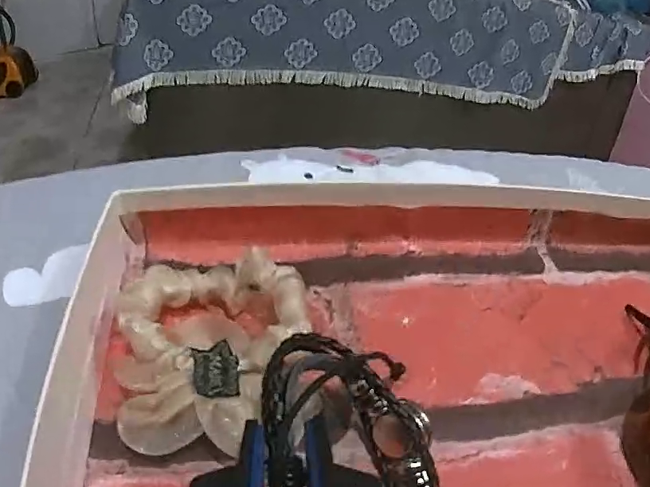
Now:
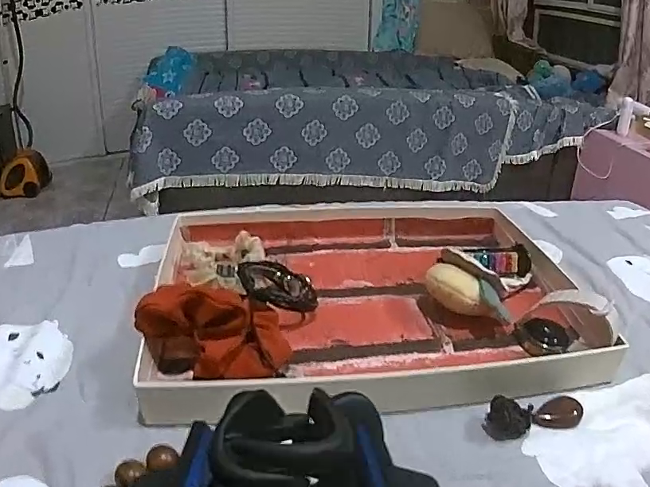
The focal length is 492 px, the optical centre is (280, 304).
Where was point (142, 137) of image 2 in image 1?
[126, 27]
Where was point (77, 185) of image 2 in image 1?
[62, 84]
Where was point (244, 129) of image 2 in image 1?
[252, 16]
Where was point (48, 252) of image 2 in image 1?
out of view
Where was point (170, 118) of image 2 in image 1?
[159, 3]
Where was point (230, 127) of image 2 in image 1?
[235, 14]
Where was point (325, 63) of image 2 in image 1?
out of view
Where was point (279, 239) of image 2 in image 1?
[333, 241]
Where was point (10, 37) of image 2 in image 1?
out of view
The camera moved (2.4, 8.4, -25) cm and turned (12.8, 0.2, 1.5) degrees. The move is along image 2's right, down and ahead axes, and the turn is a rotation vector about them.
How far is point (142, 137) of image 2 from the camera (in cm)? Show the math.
Match in image 1: (126, 27)
Lens distortion: too large to triangulate
Depth ~ 135.3 cm
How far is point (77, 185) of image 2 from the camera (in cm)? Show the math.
Match in image 1: (62, 84)
Lens distortion: too large to triangulate
Depth ~ 279.6 cm
